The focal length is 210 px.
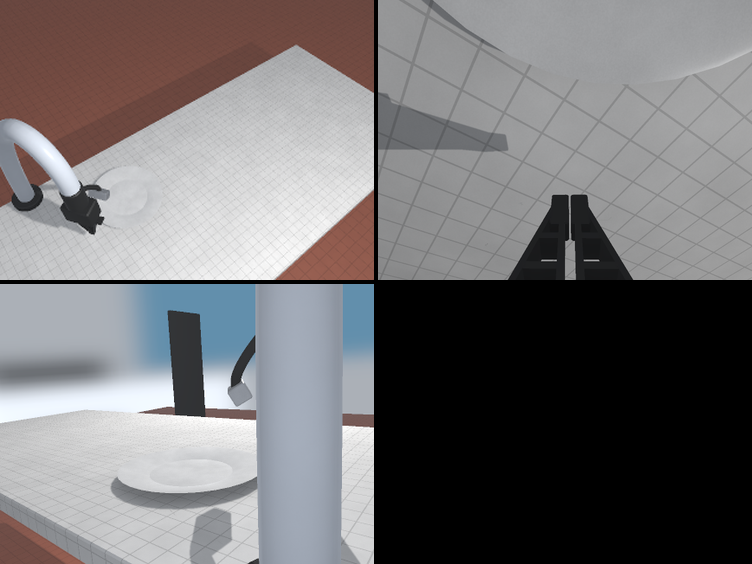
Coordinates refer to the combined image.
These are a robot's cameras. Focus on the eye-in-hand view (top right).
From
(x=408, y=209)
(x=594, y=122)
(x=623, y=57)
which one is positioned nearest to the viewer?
(x=623, y=57)

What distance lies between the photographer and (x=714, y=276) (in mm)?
218

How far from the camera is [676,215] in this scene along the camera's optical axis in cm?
17.0

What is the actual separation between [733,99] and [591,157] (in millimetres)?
88

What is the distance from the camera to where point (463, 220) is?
6.35 inches

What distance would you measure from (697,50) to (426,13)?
0.123m

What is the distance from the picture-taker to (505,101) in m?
0.117

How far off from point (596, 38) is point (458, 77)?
0.072 meters

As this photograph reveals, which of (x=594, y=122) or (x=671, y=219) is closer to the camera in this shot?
(x=594, y=122)

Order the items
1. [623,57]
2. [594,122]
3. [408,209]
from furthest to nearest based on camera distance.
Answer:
[408,209] → [594,122] → [623,57]

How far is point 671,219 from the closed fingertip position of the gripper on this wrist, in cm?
11.7

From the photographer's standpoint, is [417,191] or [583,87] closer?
[583,87]

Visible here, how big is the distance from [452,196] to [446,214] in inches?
0.76

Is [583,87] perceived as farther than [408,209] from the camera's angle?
No

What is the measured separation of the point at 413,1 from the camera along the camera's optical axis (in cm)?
9.3

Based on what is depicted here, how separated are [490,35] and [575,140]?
71 mm

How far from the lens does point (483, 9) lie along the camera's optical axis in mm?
85

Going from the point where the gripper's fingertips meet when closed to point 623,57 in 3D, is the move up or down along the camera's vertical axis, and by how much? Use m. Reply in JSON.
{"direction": "up", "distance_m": 0.066}

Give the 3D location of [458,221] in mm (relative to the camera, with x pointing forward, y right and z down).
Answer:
(162, -81, 62)

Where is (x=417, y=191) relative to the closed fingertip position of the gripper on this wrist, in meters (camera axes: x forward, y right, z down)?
(0.048, -0.103, 0.006)

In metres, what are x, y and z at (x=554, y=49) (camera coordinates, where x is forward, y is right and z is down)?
(0.093, -0.005, -0.039)

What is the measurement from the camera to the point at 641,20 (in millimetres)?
92

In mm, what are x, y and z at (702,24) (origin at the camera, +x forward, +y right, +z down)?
(92, 59, -50)

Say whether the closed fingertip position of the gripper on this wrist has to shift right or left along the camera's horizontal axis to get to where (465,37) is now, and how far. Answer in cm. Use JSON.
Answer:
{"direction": "left", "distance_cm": 5.0}

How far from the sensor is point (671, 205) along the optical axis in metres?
0.164

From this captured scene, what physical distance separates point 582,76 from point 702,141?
0.304ft

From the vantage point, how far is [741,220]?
0.176 metres
